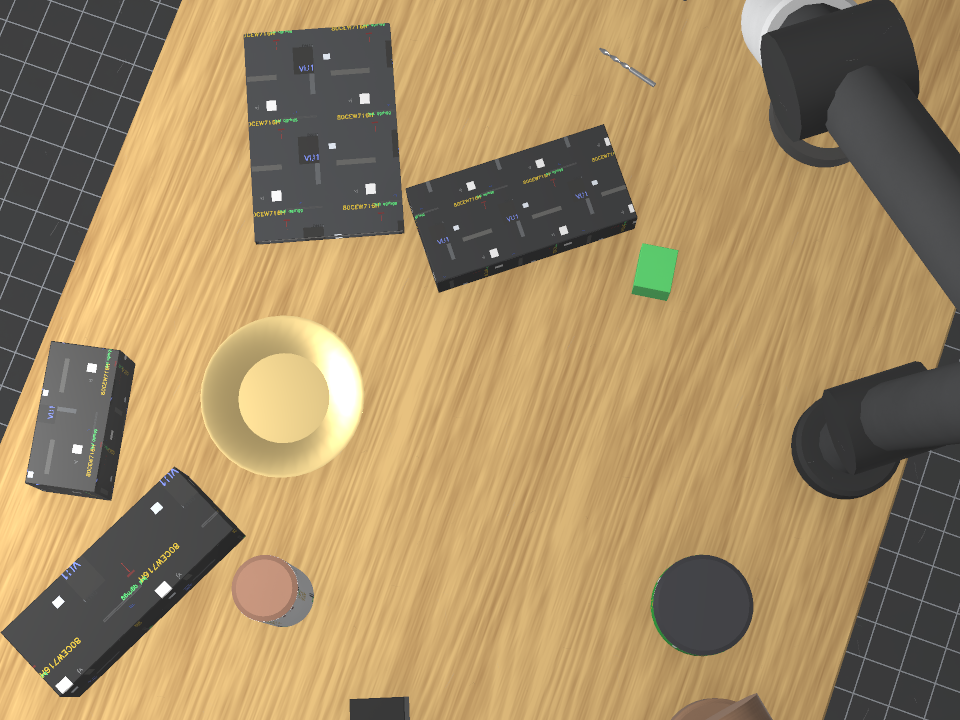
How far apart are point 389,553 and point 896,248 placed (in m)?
0.53

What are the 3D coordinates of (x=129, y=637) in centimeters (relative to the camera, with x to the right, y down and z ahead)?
(-29.5, 23.3, 153.9)

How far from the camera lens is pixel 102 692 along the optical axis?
5.168 feet

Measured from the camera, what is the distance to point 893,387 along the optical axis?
131.7 cm

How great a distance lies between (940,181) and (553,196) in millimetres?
595

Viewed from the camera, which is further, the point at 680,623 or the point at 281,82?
the point at 281,82

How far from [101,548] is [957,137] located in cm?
83.8

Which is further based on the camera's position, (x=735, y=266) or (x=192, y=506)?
(x=735, y=266)

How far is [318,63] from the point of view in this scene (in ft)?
5.45

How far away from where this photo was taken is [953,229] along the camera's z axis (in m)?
1.03

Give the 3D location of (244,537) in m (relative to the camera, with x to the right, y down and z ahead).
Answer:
(-0.205, 0.155, 1.595)

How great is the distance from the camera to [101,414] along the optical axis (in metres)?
1.55

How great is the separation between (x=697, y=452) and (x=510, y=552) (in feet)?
0.61

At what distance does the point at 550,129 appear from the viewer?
1.66m

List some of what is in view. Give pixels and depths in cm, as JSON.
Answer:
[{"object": "box", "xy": [80, 421], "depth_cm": 155.0}, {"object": "plate", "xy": [282, 396], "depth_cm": 161.5}]

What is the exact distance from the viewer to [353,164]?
5.393 feet

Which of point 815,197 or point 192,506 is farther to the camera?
point 815,197

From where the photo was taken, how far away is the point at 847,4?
1.18 metres
